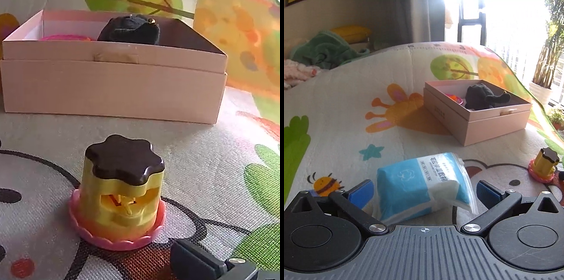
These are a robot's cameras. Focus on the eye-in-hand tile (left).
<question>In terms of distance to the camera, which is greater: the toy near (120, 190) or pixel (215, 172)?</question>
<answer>pixel (215, 172)</answer>
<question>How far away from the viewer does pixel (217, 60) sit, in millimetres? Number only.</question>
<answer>261</answer>
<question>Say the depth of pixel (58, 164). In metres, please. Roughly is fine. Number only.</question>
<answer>0.21</answer>
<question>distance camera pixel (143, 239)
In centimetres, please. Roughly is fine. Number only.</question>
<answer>16</answer>
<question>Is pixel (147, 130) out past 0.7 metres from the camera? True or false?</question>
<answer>false</answer>
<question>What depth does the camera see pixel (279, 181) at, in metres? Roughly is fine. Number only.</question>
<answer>0.24</answer>
